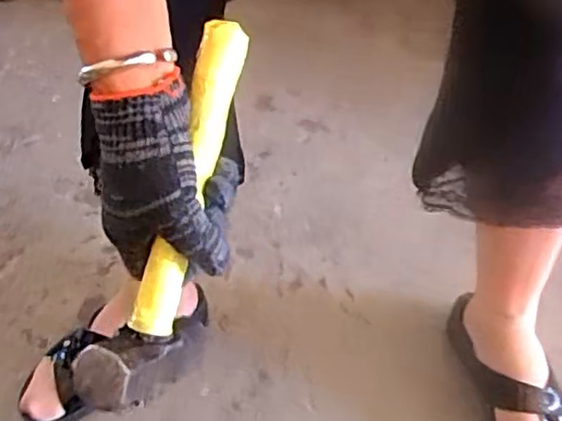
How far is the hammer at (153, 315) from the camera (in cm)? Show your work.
Edge pixels: (247, 33), (99, 410)
True size across the view ≈ 25.7 cm
Size in pixels = √((247 − 99)² + (410 − 33)²) = 405 px
Focal length ≈ 630 px
Distance from the camera = focal length × true size ÷ size in pixels = 630 × 25.7 ÷ 405 = 40.0 cm
